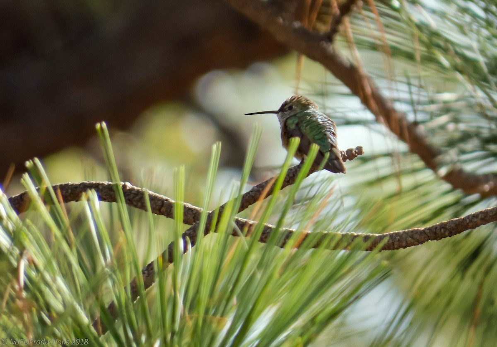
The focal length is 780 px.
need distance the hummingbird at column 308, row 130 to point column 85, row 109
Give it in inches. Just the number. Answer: 7.1
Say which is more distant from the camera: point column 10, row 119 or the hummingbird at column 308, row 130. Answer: point column 10, row 119
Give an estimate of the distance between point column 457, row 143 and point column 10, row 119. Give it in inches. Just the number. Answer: 11.6
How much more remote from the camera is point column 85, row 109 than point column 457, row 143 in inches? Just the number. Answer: 4.9
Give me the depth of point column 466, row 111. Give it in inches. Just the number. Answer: 15.9
